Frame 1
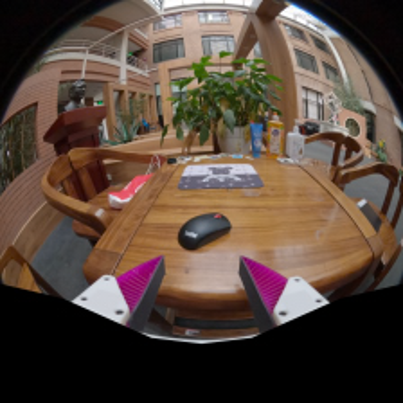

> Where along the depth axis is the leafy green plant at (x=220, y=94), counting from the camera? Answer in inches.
35.8 inches
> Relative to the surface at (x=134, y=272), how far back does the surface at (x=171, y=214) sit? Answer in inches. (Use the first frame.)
9.1 inches
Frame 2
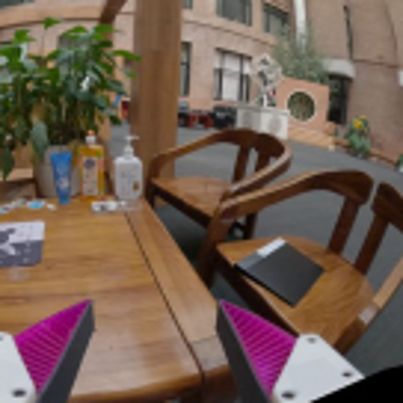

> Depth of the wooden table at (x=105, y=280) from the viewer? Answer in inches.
17.2 inches
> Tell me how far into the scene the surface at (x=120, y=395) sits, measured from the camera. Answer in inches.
9.5 inches
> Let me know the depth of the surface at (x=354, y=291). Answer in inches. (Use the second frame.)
29.4 inches
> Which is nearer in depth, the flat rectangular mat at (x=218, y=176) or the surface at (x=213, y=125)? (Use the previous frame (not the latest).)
The flat rectangular mat at (x=218, y=176)
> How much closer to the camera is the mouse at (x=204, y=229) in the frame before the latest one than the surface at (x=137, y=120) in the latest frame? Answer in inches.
61.1 inches
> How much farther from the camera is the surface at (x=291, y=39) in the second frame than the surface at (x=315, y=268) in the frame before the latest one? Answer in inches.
260.5 inches
